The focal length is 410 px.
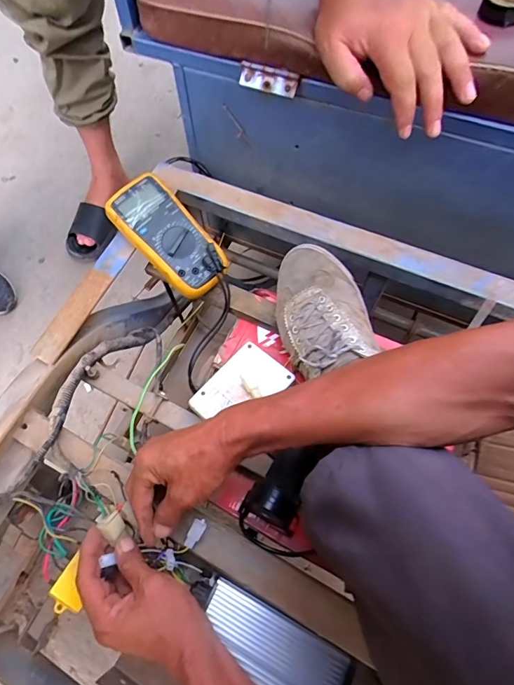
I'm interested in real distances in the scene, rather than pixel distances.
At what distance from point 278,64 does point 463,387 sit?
39.6 centimetres

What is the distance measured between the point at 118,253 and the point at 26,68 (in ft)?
3.60

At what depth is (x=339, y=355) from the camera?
0.46 meters

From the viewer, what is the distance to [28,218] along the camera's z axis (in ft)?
3.53

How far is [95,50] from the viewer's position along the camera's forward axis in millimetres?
790

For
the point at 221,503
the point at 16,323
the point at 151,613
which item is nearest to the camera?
the point at 151,613

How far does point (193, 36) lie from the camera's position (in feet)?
1.61

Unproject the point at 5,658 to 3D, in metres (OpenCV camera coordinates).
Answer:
(-0.362, 0.455, 0.542)

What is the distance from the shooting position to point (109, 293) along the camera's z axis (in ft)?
3.38

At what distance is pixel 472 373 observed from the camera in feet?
1.04

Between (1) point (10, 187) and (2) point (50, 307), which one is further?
(1) point (10, 187)

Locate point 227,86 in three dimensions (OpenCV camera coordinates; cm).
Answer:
(-4.0, -31.9, 52.4)

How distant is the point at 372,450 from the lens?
330 mm

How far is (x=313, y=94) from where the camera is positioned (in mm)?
496

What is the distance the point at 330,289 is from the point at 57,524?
41.2 cm

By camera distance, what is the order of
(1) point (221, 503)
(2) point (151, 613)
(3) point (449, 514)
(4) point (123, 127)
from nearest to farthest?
(3) point (449, 514), (2) point (151, 613), (1) point (221, 503), (4) point (123, 127)

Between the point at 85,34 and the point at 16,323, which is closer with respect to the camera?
the point at 85,34

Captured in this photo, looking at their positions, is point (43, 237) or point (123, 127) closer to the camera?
point (43, 237)

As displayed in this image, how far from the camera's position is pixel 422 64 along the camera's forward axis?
15.74 inches

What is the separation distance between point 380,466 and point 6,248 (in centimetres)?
110.6

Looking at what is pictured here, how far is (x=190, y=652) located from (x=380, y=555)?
22.1 centimetres

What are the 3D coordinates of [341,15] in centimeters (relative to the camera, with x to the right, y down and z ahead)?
(7.2, -28.8, 38.3)

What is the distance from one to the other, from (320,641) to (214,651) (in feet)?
0.38
